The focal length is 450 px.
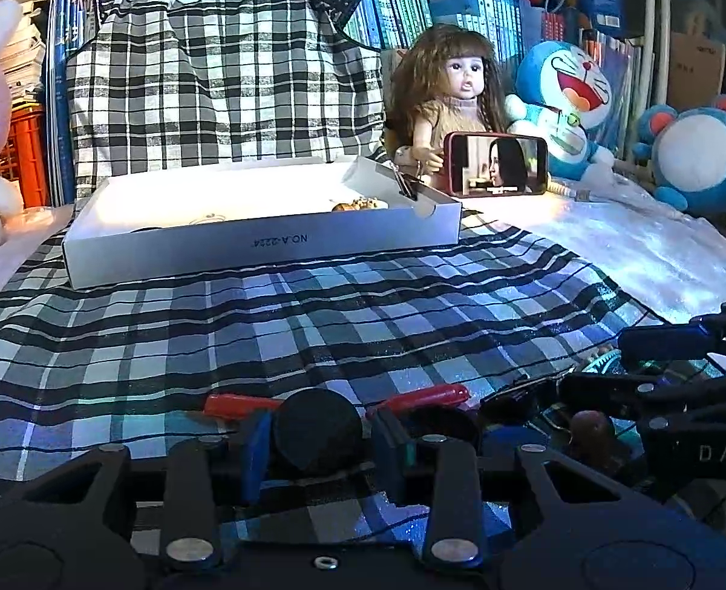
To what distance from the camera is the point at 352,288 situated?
0.276m

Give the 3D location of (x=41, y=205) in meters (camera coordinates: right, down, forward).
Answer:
(-0.395, -0.116, 0.449)

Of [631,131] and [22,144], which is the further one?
[631,131]

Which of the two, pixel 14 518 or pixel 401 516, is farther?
pixel 401 516

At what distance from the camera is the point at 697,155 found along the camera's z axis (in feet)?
1.790

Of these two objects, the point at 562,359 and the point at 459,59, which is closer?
the point at 562,359

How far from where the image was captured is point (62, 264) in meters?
0.301

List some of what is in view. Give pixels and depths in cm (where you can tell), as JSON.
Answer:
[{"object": "doll", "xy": [449, 92], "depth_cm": 54.7}, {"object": "black round lid", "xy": [319, 428]}, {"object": "white shallow box", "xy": [262, 241], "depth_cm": 30.2}, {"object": "Doraemon plush", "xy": [564, 98], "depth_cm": 59.4}, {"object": "phone playing video", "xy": [498, 165], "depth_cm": 53.4}, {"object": "checked cloth", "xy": [219, 340], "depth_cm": 22.3}]

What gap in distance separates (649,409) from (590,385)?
1.29 inches

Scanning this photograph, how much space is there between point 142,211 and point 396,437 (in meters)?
0.392

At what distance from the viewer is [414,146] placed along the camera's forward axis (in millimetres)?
567

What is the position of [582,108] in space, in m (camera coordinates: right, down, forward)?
(0.346, -0.290, 0.601)

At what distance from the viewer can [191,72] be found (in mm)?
458

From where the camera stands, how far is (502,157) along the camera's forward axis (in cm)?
53.4

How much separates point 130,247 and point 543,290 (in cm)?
28.1

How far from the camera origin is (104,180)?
418 mm

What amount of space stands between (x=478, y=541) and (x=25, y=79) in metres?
0.597

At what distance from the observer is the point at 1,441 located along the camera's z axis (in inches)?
5.45
